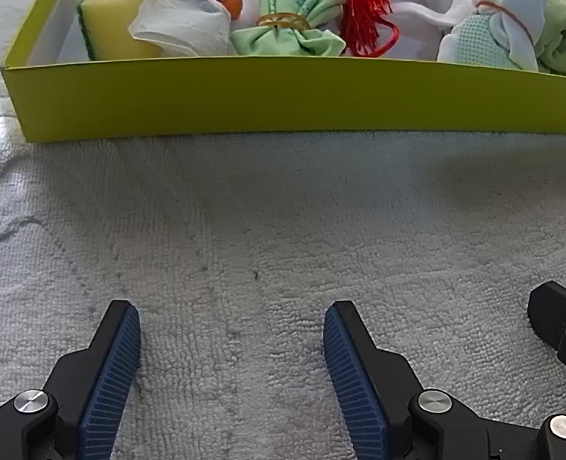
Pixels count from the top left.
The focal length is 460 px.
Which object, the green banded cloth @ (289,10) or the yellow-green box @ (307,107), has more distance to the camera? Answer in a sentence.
Of the green banded cloth @ (289,10) and the yellow-green box @ (307,107), the more distant from the viewpoint is the green banded cloth.
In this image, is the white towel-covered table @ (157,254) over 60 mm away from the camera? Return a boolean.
true
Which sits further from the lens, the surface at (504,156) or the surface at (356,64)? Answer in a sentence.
Of the surface at (356,64) and the surface at (504,156), the one with the larger depth is the surface at (504,156).
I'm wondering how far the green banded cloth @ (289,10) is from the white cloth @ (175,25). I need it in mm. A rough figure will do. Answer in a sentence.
distance from the white cloth @ (175,25) to the green banded cloth @ (289,10) is roughly 54 mm
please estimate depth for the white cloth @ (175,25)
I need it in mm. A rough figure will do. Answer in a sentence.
The white cloth @ (175,25) appears at a camera distance of 148 mm.
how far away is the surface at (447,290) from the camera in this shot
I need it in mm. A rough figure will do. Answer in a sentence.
Along the camera's viewing axis, the surface at (447,290) is 137 mm out.
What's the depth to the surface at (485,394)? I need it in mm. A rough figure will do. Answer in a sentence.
Measured from the camera, the surface at (485,394) is 119 mm away.
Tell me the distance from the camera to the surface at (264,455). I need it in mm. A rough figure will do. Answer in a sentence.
The camera's distance to the surface at (264,455) comes out to 105 mm.
